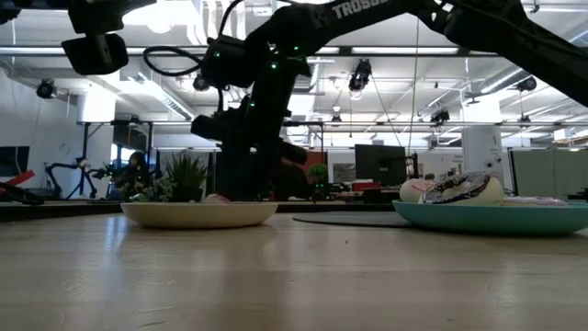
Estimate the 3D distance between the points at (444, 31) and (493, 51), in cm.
7.5
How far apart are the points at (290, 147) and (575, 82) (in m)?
0.379
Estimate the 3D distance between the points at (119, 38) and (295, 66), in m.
0.226
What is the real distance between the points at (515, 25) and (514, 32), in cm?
0.9
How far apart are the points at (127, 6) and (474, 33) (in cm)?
43.1
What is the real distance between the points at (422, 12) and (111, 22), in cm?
41.7
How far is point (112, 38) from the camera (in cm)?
37.9
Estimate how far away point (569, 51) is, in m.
0.371
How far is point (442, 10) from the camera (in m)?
0.453
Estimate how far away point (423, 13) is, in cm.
44.3
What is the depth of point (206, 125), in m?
0.366
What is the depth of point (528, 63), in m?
0.400
